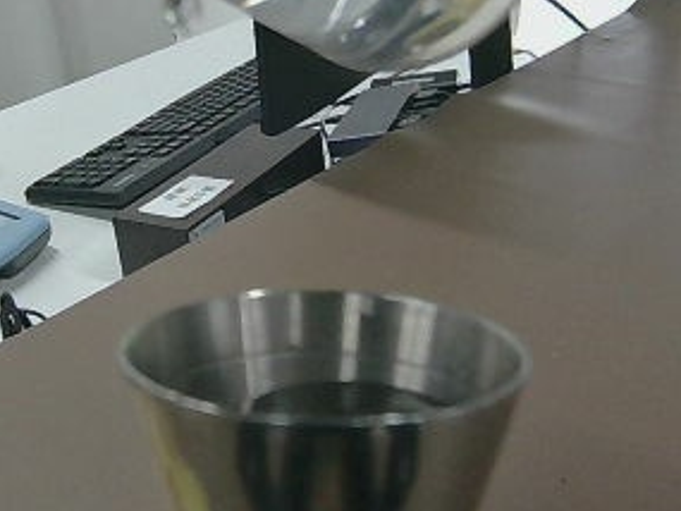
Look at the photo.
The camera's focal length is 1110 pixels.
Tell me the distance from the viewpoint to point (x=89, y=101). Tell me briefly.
That's 142.0 centimeters.
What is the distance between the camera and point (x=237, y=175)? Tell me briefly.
It's roughly 99.7 centimeters from the lens.
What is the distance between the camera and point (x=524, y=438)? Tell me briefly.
The depth is 57.4 centimeters.
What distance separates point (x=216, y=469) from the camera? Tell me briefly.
12.2 centimeters, roughly.
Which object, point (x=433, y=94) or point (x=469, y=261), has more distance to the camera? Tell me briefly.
Point (x=433, y=94).
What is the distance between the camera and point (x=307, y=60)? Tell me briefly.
Depth: 90.4 centimeters.
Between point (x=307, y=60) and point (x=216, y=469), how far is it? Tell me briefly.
I get 80.3 centimeters.
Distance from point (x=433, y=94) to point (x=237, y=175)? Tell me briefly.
Roughly 27.7 centimeters.
